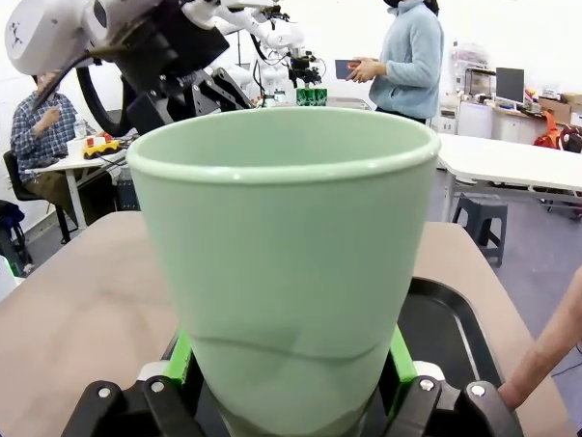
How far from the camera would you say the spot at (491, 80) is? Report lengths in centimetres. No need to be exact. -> Close to 359 cm.
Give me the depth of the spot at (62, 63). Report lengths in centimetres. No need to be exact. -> That's 29 cm.
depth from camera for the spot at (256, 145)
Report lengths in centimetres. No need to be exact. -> It's about 13 cm away.
